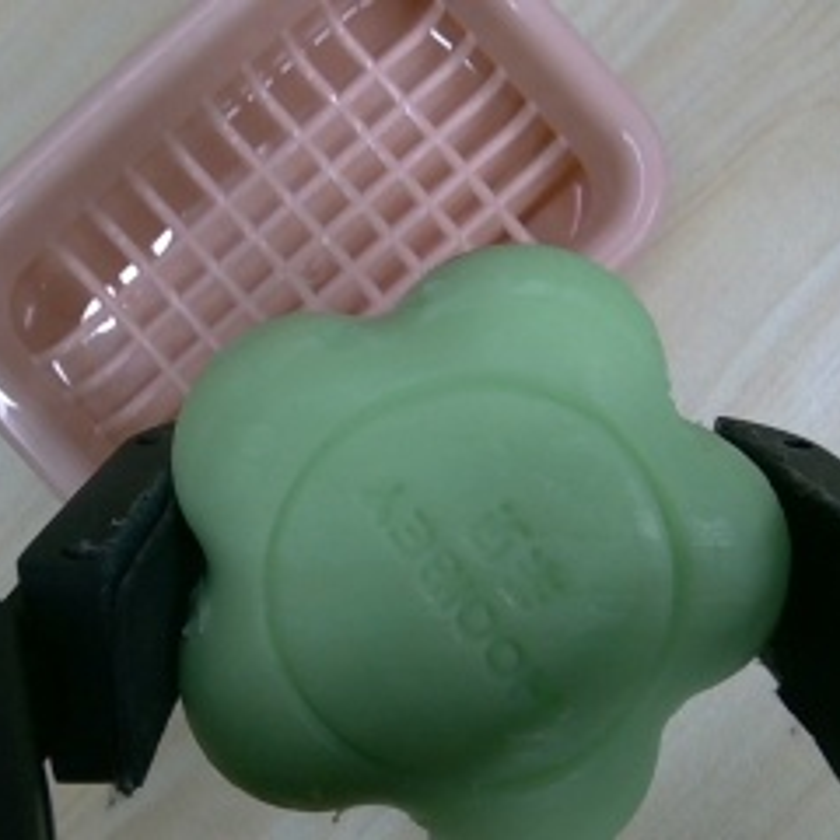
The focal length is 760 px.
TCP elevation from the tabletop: 0.052 m
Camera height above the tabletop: 0.165 m
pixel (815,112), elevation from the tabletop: 0.000 m
